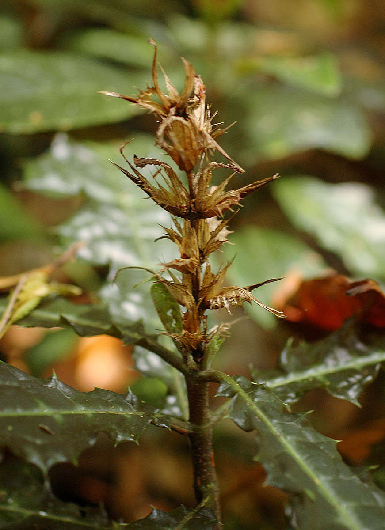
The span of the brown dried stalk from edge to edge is 0.041m.
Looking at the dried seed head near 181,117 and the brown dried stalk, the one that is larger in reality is the brown dried stalk.
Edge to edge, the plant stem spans 0.008m.
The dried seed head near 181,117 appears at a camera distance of 0.194m.
